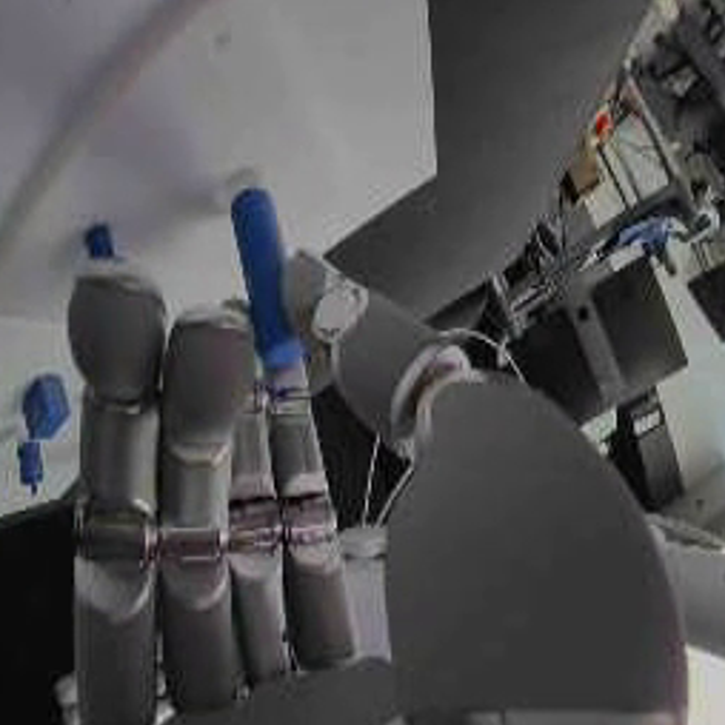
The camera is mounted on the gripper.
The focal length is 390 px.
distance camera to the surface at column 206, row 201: 0.134 m
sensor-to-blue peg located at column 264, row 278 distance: 0.124 m
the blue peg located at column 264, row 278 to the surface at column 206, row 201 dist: 0.038 m
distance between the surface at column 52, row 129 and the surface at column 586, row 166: 1.280 m
